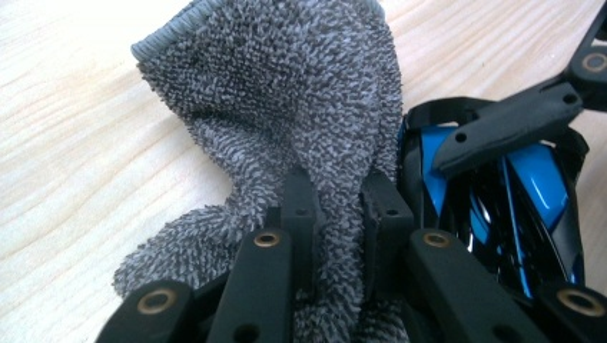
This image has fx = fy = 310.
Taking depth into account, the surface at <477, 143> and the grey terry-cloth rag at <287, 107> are 0.07 m apart.
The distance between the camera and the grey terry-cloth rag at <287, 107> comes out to 0.09 m.
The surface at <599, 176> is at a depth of 0.15 m.
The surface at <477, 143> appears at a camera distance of 0.10 m.
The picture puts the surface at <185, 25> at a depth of 0.09 m.
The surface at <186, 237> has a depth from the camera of 0.09 m.
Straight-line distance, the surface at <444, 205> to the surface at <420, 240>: 0.05 m.
